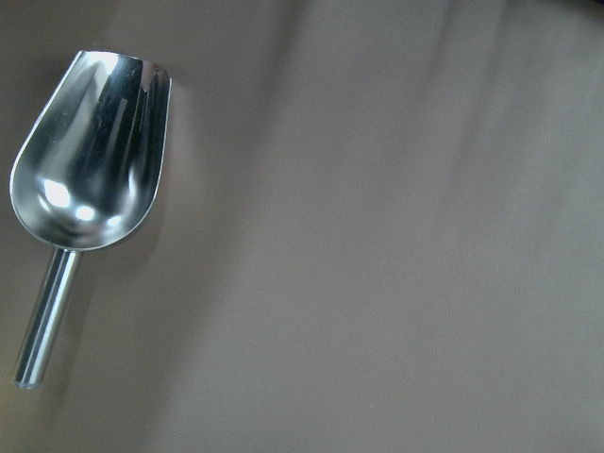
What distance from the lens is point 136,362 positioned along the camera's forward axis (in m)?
0.336

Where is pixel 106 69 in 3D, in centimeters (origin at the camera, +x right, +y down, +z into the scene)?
(-13.4, -10.6, 29.6)

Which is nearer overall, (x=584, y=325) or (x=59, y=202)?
(x=59, y=202)

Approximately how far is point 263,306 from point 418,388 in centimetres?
13.6

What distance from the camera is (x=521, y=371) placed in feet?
1.109

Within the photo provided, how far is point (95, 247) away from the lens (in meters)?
0.286

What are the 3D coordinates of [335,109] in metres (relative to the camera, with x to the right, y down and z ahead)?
(0.024, -0.087, 0.328)

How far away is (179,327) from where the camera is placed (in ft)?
1.101

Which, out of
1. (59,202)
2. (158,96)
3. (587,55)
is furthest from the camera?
(587,55)

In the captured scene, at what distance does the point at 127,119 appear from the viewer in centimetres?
30.0

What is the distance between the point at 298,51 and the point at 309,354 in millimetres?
230

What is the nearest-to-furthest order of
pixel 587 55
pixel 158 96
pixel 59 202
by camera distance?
1. pixel 59 202
2. pixel 158 96
3. pixel 587 55

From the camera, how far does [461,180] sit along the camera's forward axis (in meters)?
0.331

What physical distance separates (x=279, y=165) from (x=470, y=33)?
0.173 metres

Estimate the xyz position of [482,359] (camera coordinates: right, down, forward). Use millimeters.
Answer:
(139, 104, 338)

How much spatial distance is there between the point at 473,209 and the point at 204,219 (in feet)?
0.671

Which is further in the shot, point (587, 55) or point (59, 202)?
point (587, 55)

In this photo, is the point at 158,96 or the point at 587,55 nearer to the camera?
the point at 158,96

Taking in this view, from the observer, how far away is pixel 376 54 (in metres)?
0.326

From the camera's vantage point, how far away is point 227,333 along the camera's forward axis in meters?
0.336

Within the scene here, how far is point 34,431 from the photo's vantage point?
1.108ft

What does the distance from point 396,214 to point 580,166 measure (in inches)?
5.67

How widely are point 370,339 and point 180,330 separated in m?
0.146
